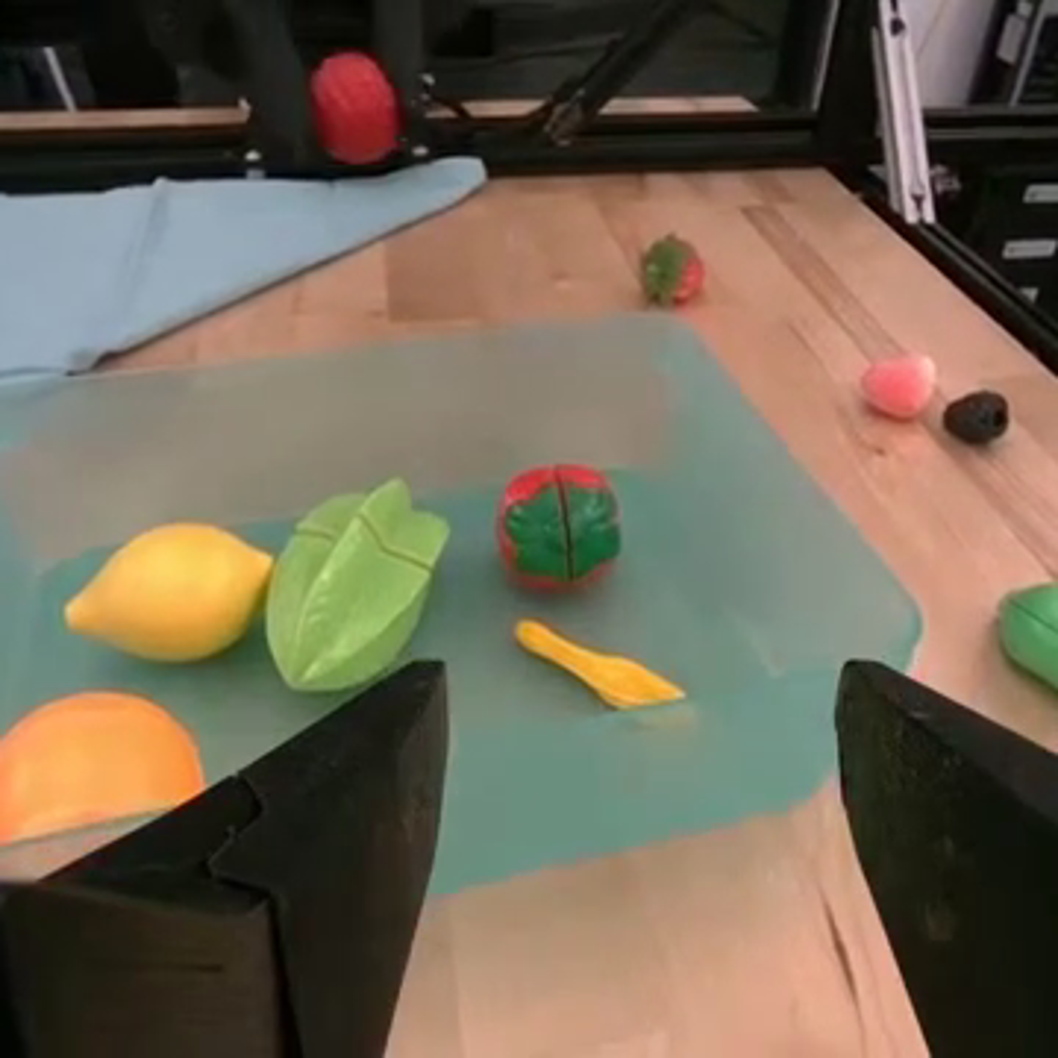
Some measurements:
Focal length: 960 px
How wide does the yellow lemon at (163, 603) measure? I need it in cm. roughly 4.6 cm
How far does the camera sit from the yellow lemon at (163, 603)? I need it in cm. roughly 28.5 cm
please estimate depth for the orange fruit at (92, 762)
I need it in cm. roughly 21.7 cm
